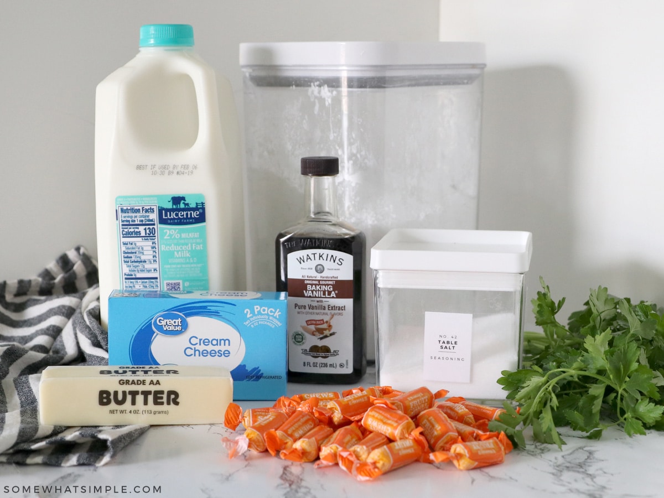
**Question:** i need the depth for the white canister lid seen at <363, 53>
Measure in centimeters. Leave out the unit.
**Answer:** 75.6

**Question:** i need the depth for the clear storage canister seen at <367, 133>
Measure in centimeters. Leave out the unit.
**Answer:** 78.3

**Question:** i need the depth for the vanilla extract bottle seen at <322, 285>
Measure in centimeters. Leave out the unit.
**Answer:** 73.6

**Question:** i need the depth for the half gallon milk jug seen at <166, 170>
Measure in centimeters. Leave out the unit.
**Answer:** 75.0

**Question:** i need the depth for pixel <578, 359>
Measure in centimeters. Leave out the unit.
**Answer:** 66.0

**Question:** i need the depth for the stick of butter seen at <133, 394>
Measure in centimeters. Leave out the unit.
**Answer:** 66.7

